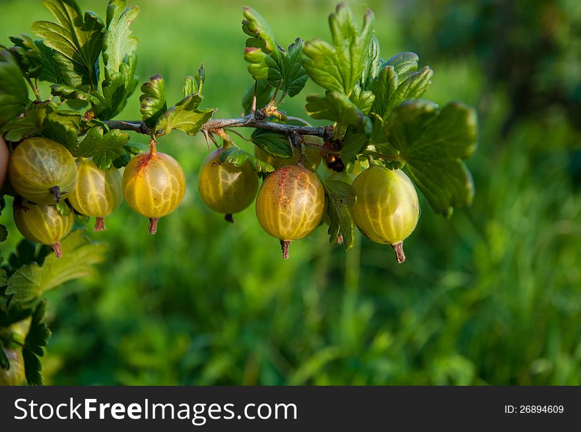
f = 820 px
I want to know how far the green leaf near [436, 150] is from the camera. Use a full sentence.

As far as I can tell, the green leaf near [436, 150] is 0.198 meters from the camera.

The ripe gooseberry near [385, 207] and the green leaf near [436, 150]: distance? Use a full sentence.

From the ripe gooseberry near [385, 207] to the green leaf near [436, 150] it is 0.024 meters.

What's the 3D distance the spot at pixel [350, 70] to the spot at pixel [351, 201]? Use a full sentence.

The real-world distance between the spot at pixel [350, 70] and the spot at pixel [351, 201] is approximately 0.034 meters.

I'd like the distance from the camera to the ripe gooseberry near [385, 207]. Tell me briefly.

The depth of the ripe gooseberry near [385, 207] is 0.215 meters.

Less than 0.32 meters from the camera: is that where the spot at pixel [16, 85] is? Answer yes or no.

yes

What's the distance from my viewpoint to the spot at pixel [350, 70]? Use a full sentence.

From where the picture was taken, the spot at pixel [350, 70] is about 0.210 meters away.

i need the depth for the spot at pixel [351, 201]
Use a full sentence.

In camera coordinates, the spot at pixel [351, 201] has a depth of 0.215 meters.

